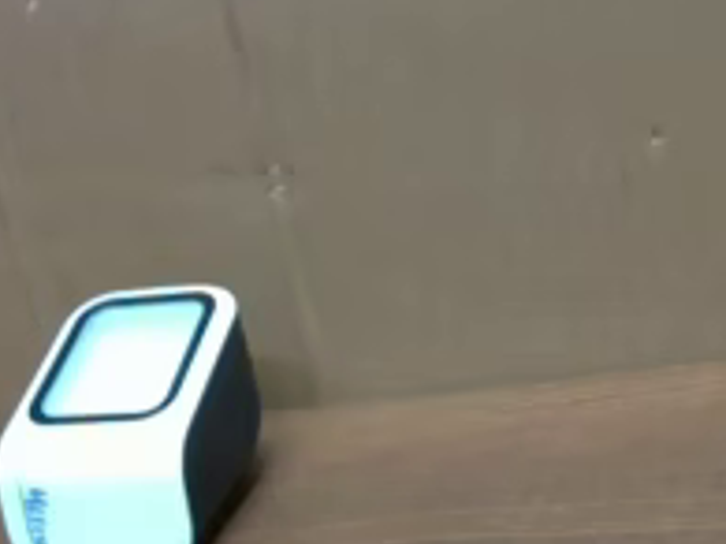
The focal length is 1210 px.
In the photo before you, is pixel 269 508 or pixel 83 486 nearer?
pixel 83 486

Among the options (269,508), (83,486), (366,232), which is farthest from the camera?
(366,232)

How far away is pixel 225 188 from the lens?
645 millimetres

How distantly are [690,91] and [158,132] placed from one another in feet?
0.88

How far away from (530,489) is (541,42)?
0.21 metres

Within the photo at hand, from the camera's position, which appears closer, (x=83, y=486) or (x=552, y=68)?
(x=83, y=486)

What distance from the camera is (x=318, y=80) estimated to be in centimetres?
61.8

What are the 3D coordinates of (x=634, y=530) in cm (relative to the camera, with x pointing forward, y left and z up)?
(47.7, -11.2, -10.5)

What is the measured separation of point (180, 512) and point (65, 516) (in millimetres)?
53

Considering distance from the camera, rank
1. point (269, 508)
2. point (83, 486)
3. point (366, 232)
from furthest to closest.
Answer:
point (366, 232), point (269, 508), point (83, 486)

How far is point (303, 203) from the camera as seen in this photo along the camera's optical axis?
2.098 feet

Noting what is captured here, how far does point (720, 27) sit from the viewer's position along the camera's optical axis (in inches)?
22.41

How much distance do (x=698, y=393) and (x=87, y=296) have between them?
0.33 m

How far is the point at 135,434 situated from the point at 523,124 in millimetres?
240

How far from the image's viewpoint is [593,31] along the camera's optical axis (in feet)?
1.91

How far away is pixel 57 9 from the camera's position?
0.63 metres

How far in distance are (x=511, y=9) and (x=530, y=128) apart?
0.186ft

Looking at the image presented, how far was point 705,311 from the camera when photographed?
611 mm

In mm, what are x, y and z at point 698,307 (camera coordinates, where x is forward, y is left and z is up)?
(611, -174, -18)

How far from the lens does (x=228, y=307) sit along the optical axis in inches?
22.57

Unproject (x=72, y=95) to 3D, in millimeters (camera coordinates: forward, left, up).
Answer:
(647, 144, 87)

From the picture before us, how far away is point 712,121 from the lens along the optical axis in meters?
0.58
